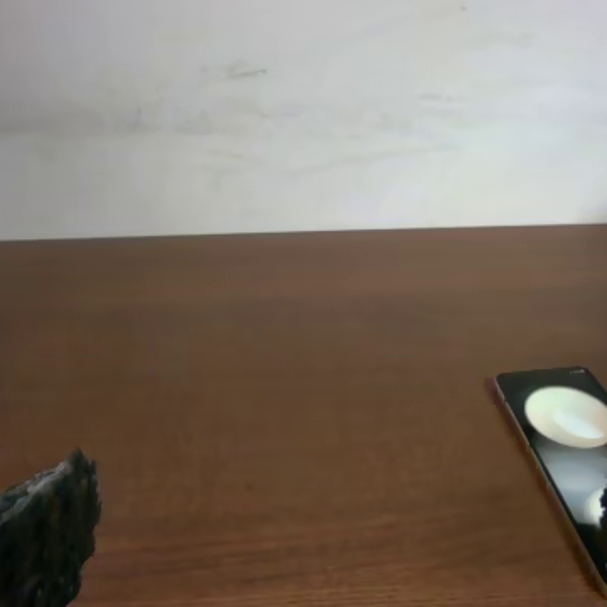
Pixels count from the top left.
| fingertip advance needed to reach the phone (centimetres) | 19 |
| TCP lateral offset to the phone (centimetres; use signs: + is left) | -13 |
